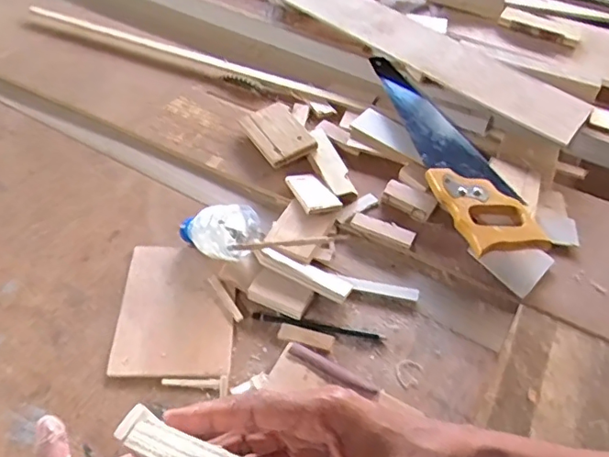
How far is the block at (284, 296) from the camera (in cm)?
62.6
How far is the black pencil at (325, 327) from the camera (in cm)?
60.5
